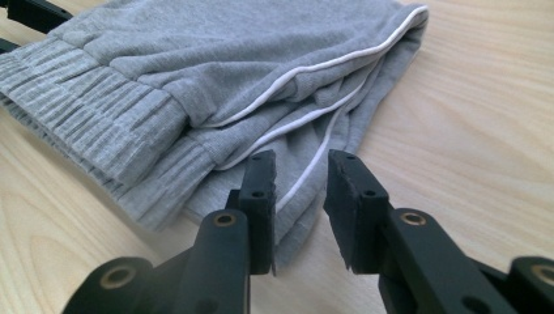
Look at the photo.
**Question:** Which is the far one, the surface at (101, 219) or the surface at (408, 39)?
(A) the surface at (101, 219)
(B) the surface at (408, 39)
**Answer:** B

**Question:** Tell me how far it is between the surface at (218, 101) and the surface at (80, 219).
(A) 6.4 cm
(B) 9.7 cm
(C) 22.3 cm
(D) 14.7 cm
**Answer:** B

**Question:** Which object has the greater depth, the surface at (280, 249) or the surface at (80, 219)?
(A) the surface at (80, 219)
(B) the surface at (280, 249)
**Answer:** A

